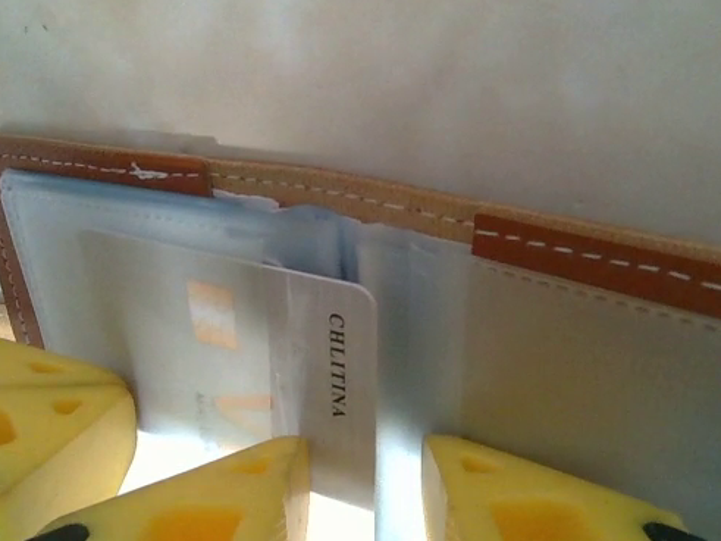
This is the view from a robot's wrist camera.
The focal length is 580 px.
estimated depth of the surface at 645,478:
3.1 inches
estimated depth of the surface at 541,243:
2.8 inches
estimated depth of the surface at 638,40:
2.4 inches
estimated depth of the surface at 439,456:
3.2 inches
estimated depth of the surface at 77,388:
3.9 inches
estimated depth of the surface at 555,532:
2.8 inches
